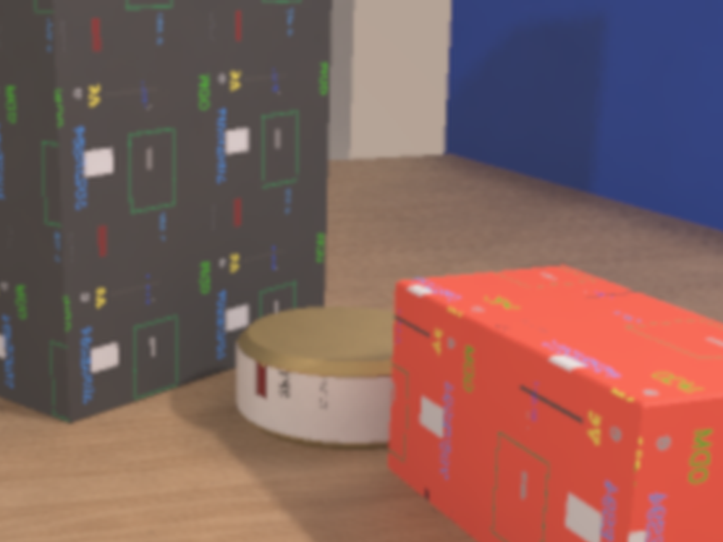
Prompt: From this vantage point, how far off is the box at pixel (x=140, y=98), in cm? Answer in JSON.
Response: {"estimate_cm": 46.9}

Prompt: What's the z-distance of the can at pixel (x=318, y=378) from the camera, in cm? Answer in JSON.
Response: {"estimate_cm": 44.4}

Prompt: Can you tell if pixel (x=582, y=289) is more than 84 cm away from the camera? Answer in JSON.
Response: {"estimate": false}

